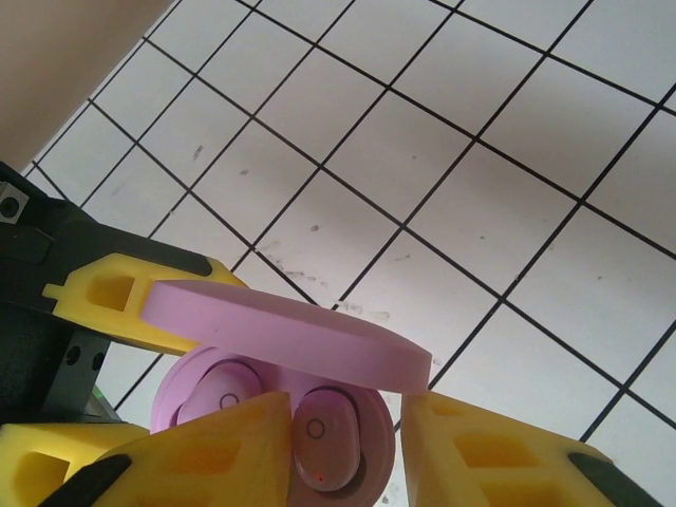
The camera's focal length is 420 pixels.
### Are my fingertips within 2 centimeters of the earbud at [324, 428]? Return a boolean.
true

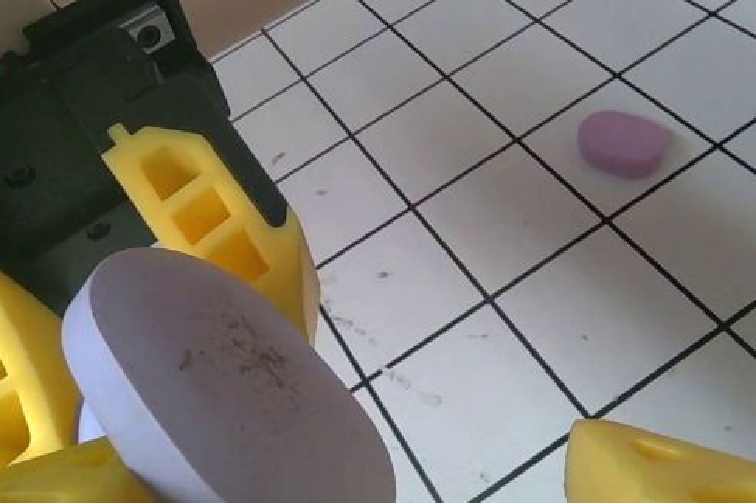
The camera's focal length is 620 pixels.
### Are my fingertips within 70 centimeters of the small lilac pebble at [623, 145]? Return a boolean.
true

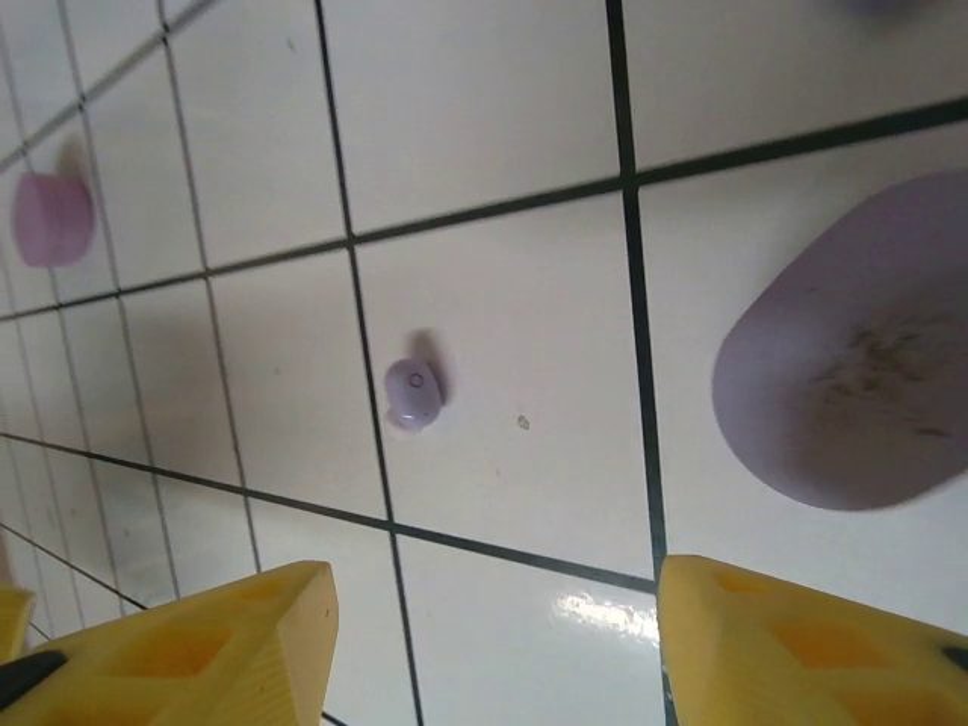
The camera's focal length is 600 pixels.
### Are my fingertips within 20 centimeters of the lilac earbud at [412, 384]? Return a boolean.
true

